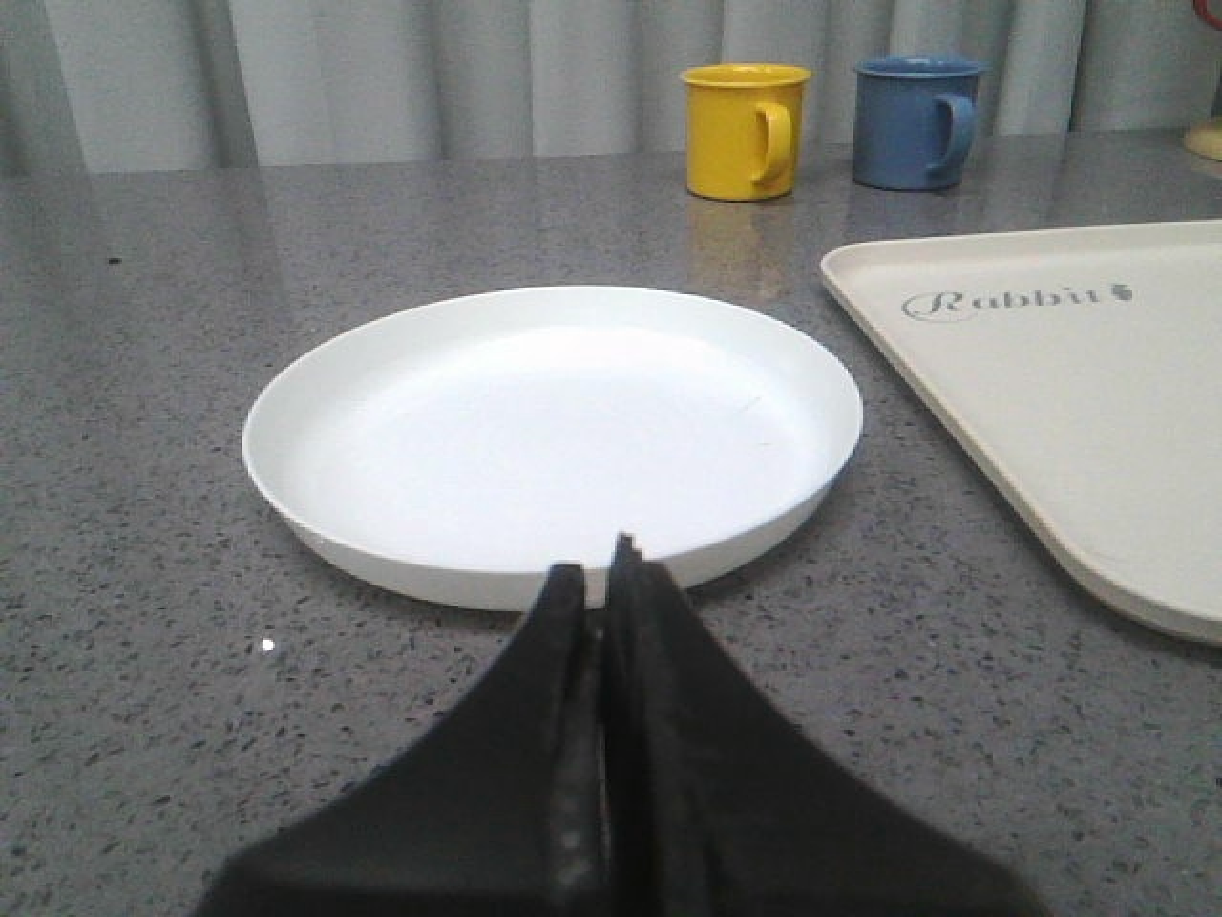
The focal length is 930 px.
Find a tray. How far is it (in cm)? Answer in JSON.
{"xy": [1062, 348], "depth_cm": 34.6}
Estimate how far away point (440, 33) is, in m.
0.66
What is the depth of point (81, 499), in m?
0.28
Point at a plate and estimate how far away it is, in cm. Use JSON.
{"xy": [468, 444], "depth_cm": 30.4}
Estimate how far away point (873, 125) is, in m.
0.57
